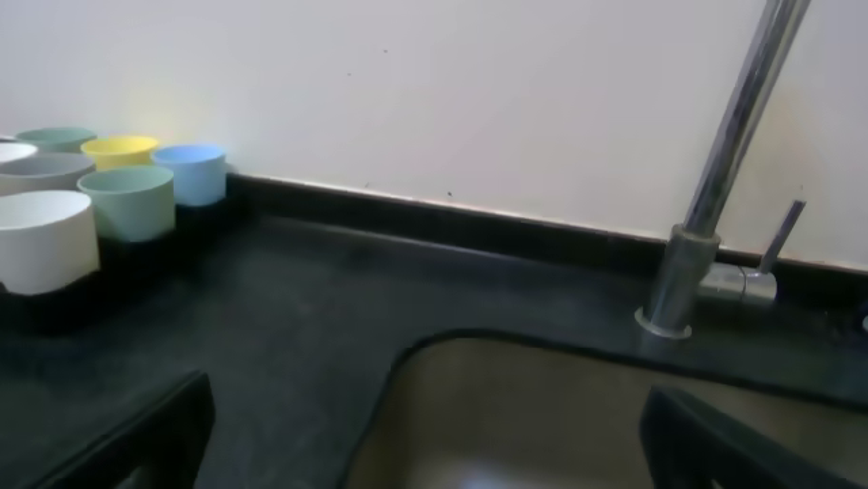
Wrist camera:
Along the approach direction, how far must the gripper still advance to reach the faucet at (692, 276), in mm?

242 mm.

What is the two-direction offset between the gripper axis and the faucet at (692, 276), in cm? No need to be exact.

21 cm right / 12 cm down.

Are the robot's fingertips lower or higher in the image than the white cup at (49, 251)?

Lower.

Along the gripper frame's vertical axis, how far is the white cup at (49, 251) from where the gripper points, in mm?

80 mm down.

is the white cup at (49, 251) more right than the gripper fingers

No.

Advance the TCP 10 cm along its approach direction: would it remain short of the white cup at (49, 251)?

Yes.

